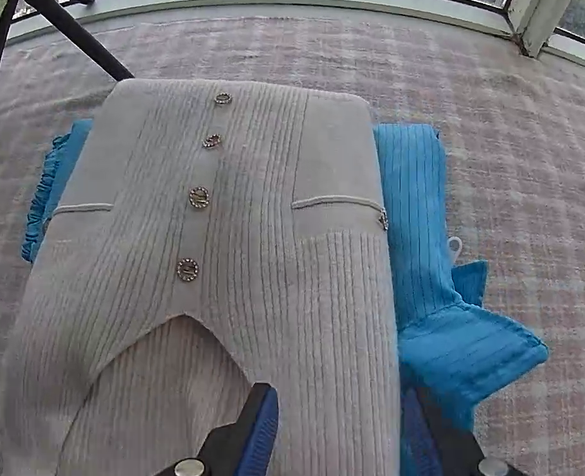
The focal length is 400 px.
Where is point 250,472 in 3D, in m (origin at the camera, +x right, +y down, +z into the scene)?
(-0.012, 0.056, 0.084)

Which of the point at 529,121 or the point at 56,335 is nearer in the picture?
the point at 56,335

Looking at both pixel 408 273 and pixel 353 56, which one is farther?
pixel 353 56

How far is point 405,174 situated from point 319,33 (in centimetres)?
23.7

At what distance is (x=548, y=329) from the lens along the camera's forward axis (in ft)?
0.746

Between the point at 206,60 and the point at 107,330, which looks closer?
the point at 107,330

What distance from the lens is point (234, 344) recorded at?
170 millimetres

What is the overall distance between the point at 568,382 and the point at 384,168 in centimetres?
19.1

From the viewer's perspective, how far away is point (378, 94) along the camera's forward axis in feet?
1.089

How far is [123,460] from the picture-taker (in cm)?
15.1

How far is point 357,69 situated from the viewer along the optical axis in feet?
1.143

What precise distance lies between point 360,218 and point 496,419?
15.0 centimetres

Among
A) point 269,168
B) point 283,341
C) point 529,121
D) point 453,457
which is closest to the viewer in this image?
point 453,457

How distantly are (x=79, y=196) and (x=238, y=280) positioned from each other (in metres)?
0.115

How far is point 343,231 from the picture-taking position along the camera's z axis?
19.4 centimetres

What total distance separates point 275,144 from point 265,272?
3.09 inches

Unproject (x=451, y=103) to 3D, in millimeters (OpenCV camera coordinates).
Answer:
(140, -127, 329)

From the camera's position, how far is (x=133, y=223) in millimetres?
200

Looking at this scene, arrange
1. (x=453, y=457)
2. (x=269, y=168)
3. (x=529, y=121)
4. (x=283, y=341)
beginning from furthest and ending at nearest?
(x=529, y=121), (x=269, y=168), (x=283, y=341), (x=453, y=457)

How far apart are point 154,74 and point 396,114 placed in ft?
0.784

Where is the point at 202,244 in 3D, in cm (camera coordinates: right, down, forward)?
(-4.5, 0.3, 19.4)

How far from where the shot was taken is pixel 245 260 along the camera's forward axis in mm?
189

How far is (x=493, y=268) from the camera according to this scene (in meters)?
0.251
